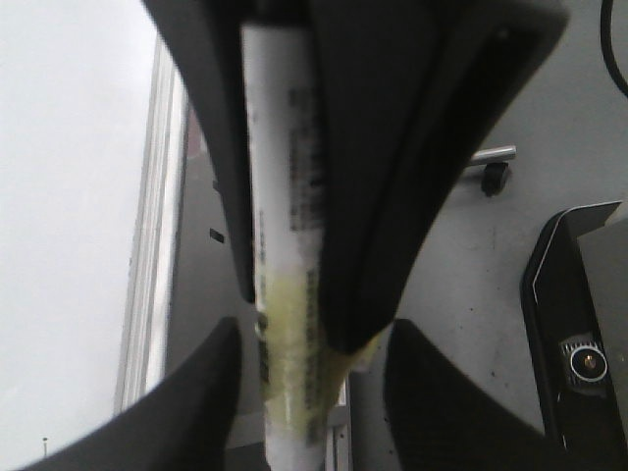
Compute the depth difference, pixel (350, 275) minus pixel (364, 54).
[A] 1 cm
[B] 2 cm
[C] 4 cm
[B] 2 cm
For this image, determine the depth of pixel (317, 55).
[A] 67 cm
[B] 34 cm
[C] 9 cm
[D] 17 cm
[C] 9 cm
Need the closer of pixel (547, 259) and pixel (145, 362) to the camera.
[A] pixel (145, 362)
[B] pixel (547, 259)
[A] pixel (145, 362)
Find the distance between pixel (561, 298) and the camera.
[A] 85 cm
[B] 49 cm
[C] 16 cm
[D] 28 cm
[A] 85 cm
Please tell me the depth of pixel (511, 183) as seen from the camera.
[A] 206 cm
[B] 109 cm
[B] 109 cm
